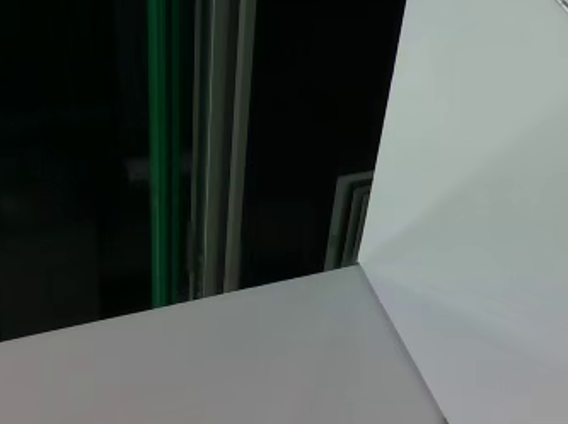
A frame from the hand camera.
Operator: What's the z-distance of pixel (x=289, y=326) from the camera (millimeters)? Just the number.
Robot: 851
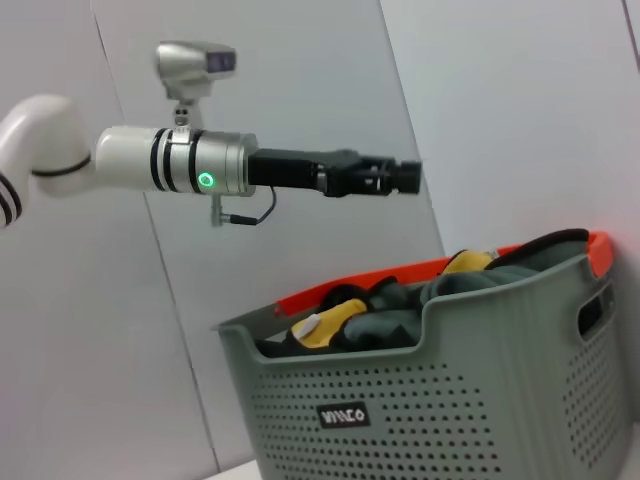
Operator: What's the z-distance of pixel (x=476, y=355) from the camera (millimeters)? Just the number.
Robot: 442
